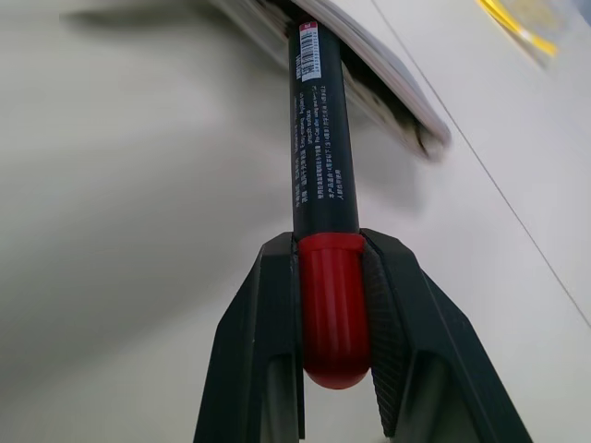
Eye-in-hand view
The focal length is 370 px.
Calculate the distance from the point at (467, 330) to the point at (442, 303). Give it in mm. Best guess: 6 mm.
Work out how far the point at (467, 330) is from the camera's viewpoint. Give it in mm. Roughly 62 mm from the viewpoint.
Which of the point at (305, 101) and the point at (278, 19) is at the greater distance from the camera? The point at (278, 19) is the more distant one.
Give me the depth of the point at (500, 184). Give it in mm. Its depth is about 305 mm.
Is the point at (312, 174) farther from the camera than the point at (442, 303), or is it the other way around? It would be the point at (312, 174).
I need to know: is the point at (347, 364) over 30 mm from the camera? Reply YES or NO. YES.
